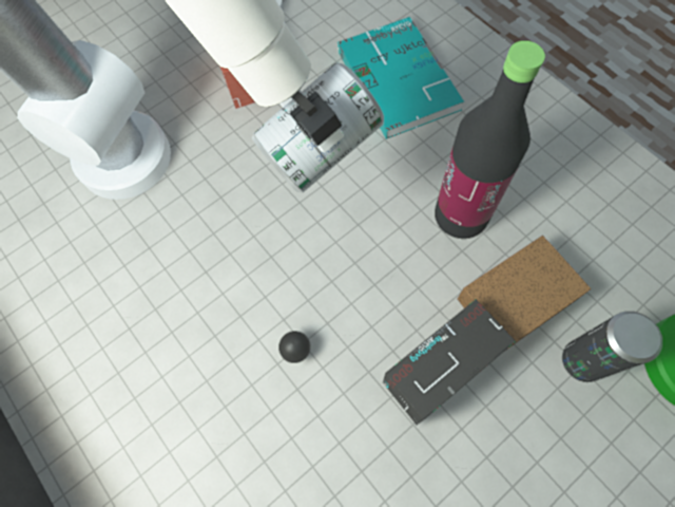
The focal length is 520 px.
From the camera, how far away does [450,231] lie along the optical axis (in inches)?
27.42

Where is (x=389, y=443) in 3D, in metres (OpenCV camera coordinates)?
(0.061, 0.223, 0.610)

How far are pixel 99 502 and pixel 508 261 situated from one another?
560mm

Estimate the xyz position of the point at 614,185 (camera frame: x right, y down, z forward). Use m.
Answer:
(0.388, -0.095, 0.728)

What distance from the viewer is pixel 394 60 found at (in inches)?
31.52

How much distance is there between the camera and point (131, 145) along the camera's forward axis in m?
0.709

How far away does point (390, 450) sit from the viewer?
0.607 metres

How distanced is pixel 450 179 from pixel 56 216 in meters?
0.553

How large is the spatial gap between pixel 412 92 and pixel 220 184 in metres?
0.316

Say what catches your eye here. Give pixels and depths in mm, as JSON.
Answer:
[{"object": "box", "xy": [446, 361], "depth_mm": 569}, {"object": "can", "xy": [613, 346], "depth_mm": 513}, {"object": "bottle", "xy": [488, 148], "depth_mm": 522}]

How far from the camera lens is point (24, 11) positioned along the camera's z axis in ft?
1.722

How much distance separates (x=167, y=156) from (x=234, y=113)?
0.125 m

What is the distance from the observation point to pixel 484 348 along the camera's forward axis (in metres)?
0.574

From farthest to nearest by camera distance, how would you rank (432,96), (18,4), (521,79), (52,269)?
(432,96), (52,269), (18,4), (521,79)

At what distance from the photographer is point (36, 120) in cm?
61.0

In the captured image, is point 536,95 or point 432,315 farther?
point 536,95

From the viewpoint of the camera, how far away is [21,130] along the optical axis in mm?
803

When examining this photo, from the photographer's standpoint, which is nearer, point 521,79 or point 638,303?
point 521,79
